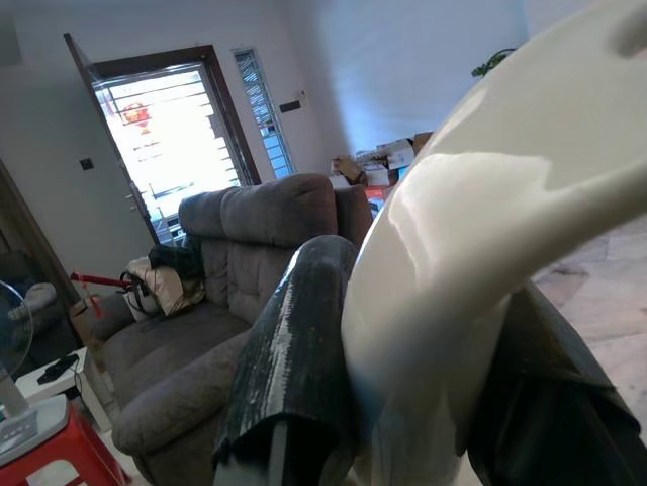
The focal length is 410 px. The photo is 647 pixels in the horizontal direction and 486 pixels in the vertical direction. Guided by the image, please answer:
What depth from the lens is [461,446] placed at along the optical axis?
7.1 cm

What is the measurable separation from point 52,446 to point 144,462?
0.47 m

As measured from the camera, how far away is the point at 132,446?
912mm

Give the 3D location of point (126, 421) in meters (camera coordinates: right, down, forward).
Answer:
(-0.457, 0.429, 0.952)

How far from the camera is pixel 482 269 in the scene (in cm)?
6.3

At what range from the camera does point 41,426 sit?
1.22 metres

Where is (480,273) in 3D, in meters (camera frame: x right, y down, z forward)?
(0.024, 0.006, 0.063)

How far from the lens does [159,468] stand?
940 millimetres

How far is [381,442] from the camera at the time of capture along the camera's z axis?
0.06 metres

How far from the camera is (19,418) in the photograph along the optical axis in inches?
50.32

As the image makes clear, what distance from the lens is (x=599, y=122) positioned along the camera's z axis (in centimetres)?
5.6

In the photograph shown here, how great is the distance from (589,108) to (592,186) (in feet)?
0.04

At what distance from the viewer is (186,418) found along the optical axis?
950 millimetres

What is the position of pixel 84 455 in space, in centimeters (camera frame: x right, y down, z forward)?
(-71.8, 65.4, 123.4)
